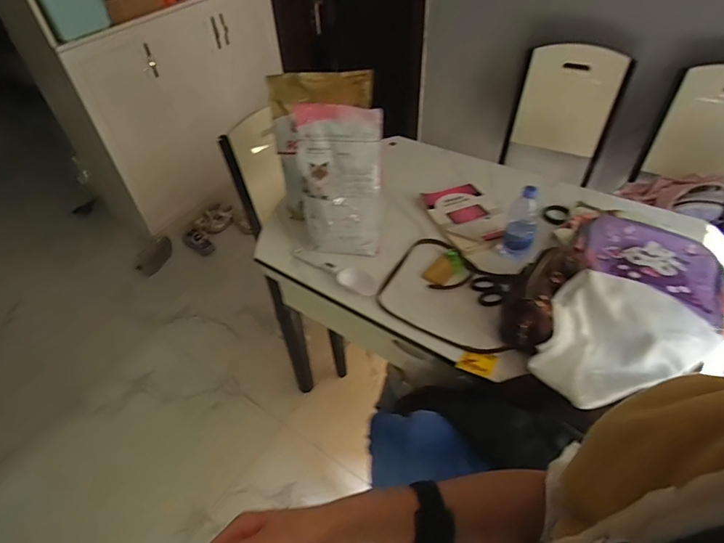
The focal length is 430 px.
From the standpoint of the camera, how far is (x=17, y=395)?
70.94 inches

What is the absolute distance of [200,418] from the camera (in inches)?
61.05

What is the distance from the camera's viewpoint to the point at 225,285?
6.506ft

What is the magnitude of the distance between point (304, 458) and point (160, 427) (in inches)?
22.62

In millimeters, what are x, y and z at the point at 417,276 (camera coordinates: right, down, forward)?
(132, 12, 1040)

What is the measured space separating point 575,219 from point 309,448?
108.5cm

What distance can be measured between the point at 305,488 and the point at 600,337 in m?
1.046

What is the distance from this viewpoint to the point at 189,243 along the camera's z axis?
212.2 cm

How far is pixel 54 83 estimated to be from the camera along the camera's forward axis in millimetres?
1632

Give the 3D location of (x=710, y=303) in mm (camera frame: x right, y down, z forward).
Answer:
(674, 63, 867)

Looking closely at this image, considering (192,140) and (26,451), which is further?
(192,140)

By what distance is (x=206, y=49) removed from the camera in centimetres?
198.6

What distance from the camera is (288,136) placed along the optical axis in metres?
1.012

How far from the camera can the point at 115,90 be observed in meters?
1.720

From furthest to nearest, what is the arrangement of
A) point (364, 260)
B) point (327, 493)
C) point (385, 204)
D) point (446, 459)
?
point (327, 493) > point (385, 204) > point (364, 260) > point (446, 459)

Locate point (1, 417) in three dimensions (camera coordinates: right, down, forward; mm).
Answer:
(-1561, 631, 1755)

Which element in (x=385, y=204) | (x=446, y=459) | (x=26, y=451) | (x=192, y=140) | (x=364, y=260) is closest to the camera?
(x=446, y=459)

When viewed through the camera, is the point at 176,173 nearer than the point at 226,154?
No

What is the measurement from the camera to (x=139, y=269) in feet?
6.663

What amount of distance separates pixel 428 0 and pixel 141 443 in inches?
83.96

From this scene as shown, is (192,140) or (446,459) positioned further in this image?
(192,140)

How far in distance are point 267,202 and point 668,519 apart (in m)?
1.385

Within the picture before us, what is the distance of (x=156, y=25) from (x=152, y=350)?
4.568ft
